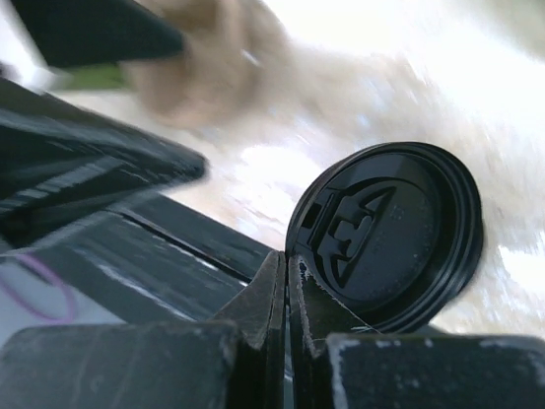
Please tell me the depth of the point at (26,213) as seen from the camera. [inches] Leave out the unit.
Answer:
5.8
In this image, which is closer: the top lid at pixel (392,231) or the point at (395,134)?
Answer:
top lid at pixel (392,231)
please estimate depth for the point at (444,200)
[inches] Leave out the unit.
Answer:
6.4
Depth reading at the point at (80,177), in inches? Leave out the unit.
Answer:
5.8
